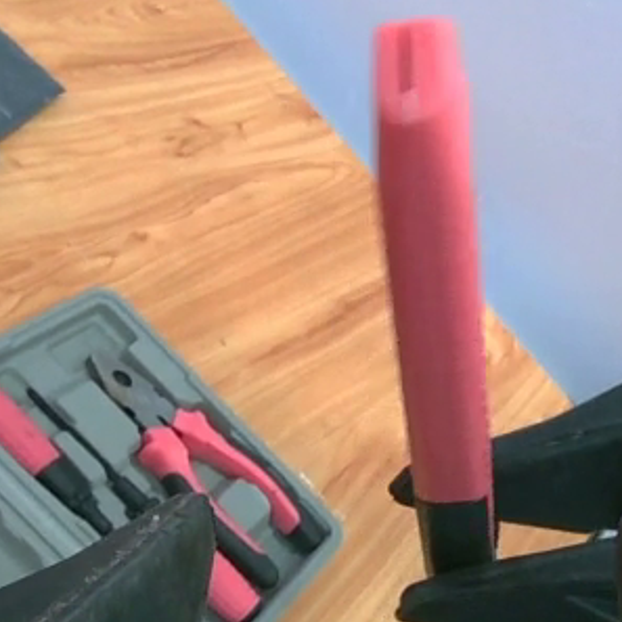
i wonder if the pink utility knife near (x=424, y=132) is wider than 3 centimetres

Nope.

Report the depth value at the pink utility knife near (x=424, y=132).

About 9.3 centimetres.

